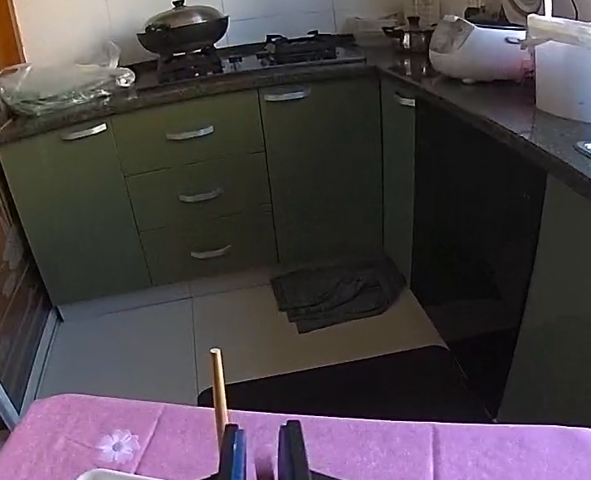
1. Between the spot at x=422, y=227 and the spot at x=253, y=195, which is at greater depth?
spot at x=253, y=195
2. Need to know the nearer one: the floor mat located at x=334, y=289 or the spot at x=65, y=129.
spot at x=65, y=129
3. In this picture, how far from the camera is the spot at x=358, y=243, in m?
1.92
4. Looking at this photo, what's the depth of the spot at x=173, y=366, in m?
1.58
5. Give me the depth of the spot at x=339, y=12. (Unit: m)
2.01
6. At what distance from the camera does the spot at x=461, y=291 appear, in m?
1.32
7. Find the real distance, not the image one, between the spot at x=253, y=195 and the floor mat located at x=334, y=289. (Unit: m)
0.45
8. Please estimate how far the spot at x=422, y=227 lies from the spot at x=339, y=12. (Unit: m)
1.07
